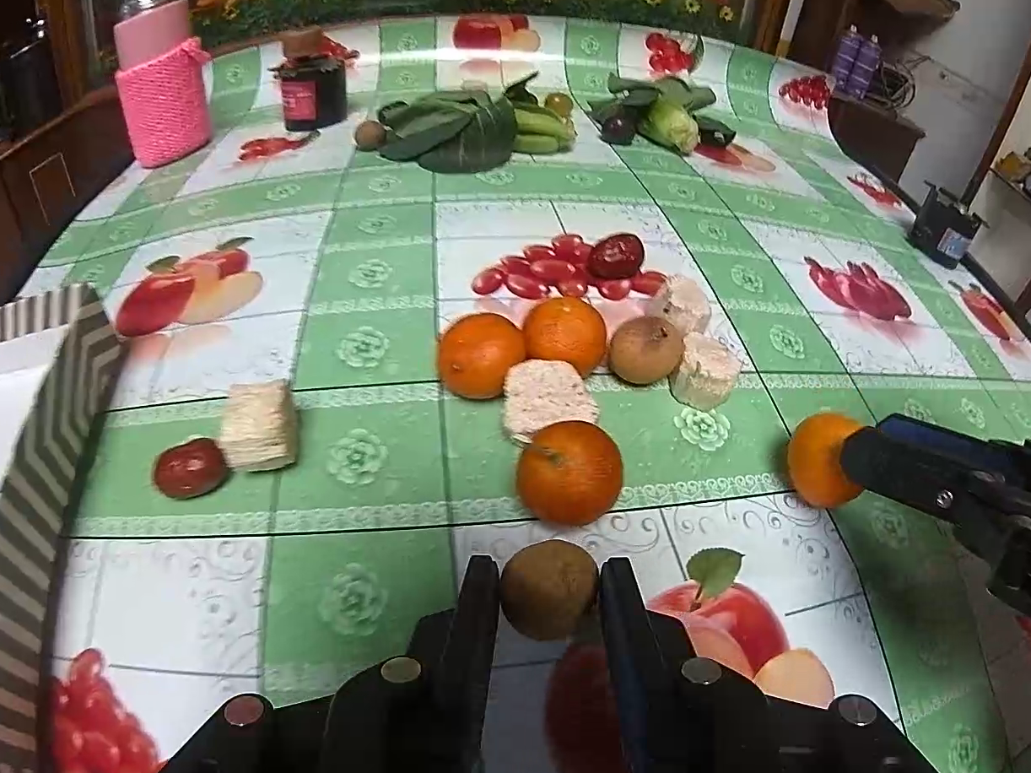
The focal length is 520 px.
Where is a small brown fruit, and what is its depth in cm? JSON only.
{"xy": [549, 600], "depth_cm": 11.4}
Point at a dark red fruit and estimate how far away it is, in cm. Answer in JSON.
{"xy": [190, 469], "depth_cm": 14.1}
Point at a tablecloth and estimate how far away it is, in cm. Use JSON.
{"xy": [383, 238], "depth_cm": 24.1}
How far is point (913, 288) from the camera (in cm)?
30.6
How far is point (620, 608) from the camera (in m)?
0.098
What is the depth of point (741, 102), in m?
0.480
